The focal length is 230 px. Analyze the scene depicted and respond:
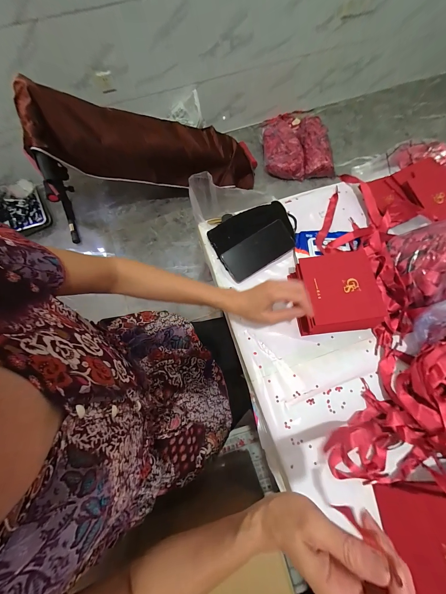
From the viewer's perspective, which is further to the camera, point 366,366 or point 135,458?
point 366,366

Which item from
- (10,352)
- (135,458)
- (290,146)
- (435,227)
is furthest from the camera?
(290,146)

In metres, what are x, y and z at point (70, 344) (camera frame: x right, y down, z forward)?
(-0.162, 0.051, 0.245)

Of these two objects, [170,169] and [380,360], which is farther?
[170,169]

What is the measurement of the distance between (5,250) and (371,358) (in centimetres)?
59.9

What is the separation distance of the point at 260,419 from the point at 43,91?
151.2 centimetres

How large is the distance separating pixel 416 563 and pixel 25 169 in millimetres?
2319

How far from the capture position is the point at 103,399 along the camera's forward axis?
25.3 centimetres

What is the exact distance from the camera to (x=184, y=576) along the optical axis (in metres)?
0.262

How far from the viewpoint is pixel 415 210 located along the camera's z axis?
1.737 feet

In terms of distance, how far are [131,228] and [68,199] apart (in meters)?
0.428

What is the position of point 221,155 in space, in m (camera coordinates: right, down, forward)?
(-0.011, -0.874, 1.391)

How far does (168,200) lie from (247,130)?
2.998 ft

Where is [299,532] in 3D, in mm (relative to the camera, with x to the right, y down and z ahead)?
(69, 211, 212)

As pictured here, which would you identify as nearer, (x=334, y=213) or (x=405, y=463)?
(x=405, y=463)

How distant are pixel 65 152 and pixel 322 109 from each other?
6.034 ft

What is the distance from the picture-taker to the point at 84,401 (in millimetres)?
233

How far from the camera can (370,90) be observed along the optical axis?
5.677ft

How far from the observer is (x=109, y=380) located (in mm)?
270

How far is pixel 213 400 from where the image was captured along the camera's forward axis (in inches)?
22.52

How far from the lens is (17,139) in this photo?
1.396 meters

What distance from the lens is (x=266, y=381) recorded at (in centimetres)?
46.6

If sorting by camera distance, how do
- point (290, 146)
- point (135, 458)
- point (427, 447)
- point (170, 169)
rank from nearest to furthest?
point (135, 458)
point (427, 447)
point (170, 169)
point (290, 146)
